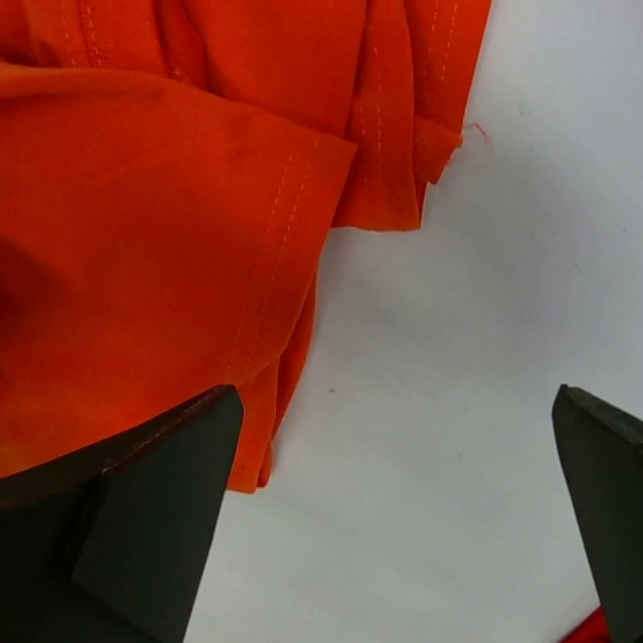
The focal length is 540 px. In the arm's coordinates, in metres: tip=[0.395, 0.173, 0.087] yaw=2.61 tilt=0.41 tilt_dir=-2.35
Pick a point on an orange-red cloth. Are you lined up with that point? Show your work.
Orange-red cloth: at (168, 152)
Going straight down, the gripper lands at: (375, 287)
Error right in the image ≈ -0.059 m
Error up in the image ≈ 0.063 m
Image right, in the arm's axes = (cos(yaw), sin(yaw)) = (cos(2.61), sin(2.61)) = (-0.862, 0.507)
Image up, in the arm's axes = (-sin(yaw), cos(yaw)) = (-0.507, -0.862)
Move = error right * image right + error up * image up = -0.059 * (-0.862, 0.507) + 0.063 * (-0.507, -0.862) = (0.019, -0.084) m
New position = tip + move = (0.395, 0.173) + (0.019, -0.084) = (0.414, 0.089) m
Length of the move = sqrt(0.019^2 + (-0.084)^2) = 0.086 m
Lined up (within 0.02 m)? 0.086 >= 0.02, so no
